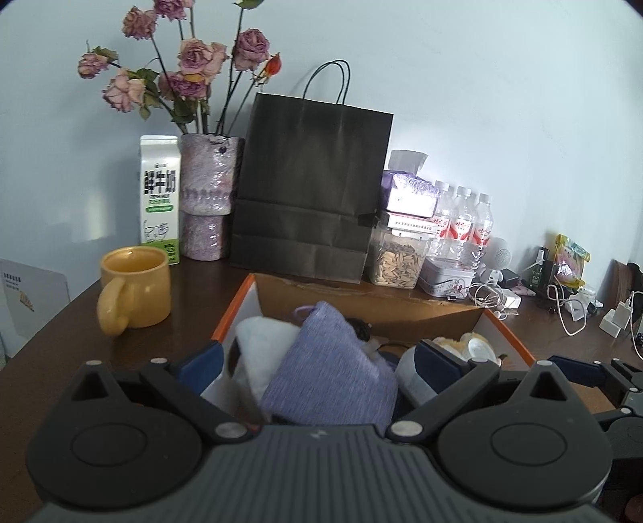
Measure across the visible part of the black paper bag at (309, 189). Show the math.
Actual span ~ 25.4 cm
Opposite edges: (238, 177), (377, 201)
Span in the image = sqrt((377 - 238)**2 + (201 - 177)**2) = 141 px
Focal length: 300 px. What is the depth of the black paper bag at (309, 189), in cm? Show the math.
Distance from the camera = focal length * actual span / span in the image = 300 * 25.4 / 141 = 54.0 cm
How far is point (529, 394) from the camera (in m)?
0.064
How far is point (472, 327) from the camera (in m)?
0.389
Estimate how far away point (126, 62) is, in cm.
47.4
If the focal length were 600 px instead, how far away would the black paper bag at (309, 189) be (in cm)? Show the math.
Distance from the camera = focal length * actual span / span in the image = 600 * 25.4 / 141 = 108.1 cm
